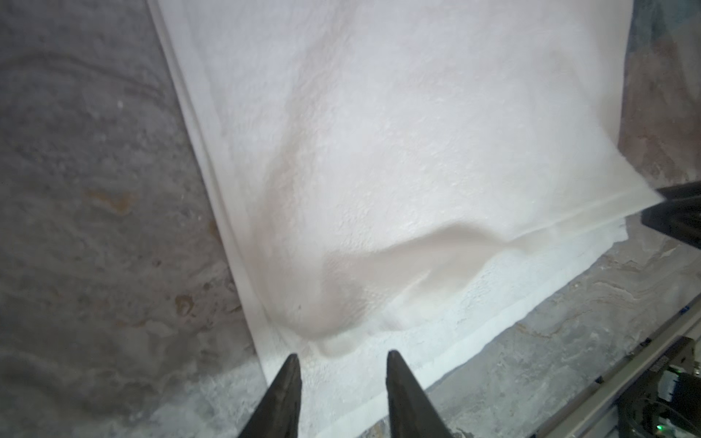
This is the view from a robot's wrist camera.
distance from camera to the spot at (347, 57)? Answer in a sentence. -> From the lens, the spot at (347, 57) is about 12.0 centimetres away.
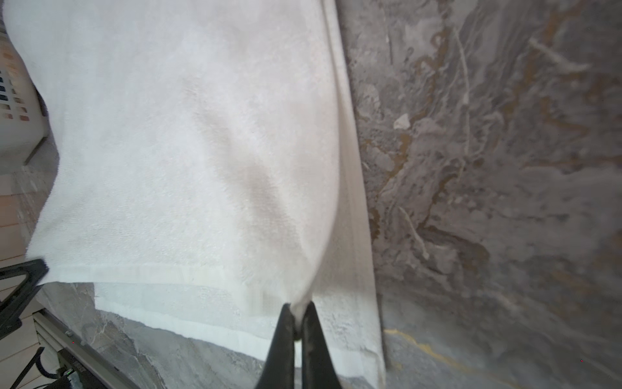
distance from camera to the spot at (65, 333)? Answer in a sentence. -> From the lens, the spot at (65, 333) is about 42.4 centimetres away.
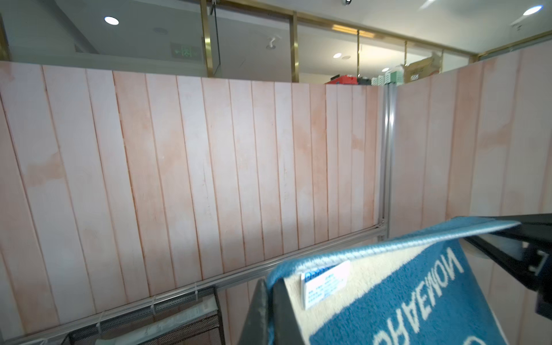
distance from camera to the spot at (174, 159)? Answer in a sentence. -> From the lens, the spot at (174, 159) is about 53.5 centimetres away.
